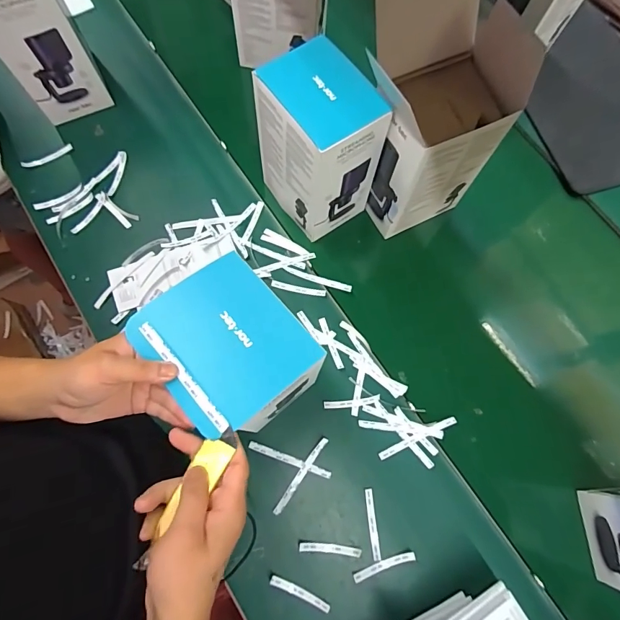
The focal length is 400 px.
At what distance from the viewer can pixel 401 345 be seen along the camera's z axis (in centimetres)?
81.5

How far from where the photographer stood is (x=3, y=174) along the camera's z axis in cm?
71.6

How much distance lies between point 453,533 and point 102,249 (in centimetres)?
68.7

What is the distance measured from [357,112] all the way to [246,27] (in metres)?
0.396

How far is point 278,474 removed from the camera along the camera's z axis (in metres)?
0.579

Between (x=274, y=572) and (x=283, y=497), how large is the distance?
9.3cm

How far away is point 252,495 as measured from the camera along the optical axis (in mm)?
569

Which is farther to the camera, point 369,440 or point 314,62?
point 369,440

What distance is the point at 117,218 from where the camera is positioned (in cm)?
69.1

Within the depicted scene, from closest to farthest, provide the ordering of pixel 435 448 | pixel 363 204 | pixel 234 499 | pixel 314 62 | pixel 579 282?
pixel 234 499 → pixel 314 62 → pixel 435 448 → pixel 363 204 → pixel 579 282

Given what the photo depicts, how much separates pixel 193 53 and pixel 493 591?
4.123 ft

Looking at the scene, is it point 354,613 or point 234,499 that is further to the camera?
point 354,613

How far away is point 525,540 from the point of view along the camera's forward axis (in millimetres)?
753

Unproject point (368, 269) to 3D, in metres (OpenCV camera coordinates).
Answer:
(0.122, -0.084, 0.846)

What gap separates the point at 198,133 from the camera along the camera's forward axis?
765 millimetres

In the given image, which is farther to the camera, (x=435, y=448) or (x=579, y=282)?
(x=579, y=282)

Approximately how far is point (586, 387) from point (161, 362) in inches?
66.51

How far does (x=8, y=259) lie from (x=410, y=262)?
1.418 metres

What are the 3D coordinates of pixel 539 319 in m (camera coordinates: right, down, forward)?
(0.953, 0.040, 1.675)

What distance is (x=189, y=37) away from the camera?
1.014 meters

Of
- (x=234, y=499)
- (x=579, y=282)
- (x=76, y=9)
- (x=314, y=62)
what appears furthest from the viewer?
(x=579, y=282)

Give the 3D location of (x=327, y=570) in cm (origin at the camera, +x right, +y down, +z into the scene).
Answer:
(2.4, 35.4, 54.8)

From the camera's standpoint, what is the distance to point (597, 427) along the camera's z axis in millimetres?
1486
